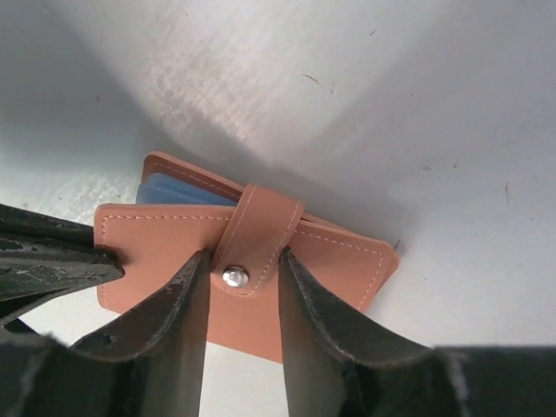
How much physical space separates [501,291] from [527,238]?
0.03 m

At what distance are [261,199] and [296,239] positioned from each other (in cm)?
2.0

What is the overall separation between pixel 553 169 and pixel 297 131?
0.266ft

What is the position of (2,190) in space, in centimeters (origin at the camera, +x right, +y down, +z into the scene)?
(-13.2, -0.8, 18.6)

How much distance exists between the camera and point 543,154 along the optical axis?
132mm

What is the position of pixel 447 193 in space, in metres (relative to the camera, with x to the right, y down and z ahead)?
(0.058, -0.005, 0.144)

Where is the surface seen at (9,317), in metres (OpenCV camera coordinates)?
(-0.096, 0.039, 0.138)

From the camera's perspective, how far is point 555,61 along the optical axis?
118 millimetres

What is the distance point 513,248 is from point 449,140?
0.159 ft

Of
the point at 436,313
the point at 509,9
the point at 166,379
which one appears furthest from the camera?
the point at 436,313

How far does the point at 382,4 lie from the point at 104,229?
4.28 inches

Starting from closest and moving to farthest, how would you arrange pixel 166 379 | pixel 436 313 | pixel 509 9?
1. pixel 166 379
2. pixel 509 9
3. pixel 436 313

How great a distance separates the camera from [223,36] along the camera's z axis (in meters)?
0.13

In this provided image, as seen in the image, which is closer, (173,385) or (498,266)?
(173,385)

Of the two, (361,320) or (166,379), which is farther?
(361,320)

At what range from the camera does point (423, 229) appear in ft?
0.50

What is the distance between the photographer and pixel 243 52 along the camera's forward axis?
13.3 cm

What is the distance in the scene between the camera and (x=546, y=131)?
0.13 meters

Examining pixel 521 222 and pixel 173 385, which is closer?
pixel 173 385

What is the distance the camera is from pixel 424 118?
0.436 feet

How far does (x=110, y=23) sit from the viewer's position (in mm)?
136

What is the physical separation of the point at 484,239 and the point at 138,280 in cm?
12.5

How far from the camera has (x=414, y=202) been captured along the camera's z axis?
0.15 meters
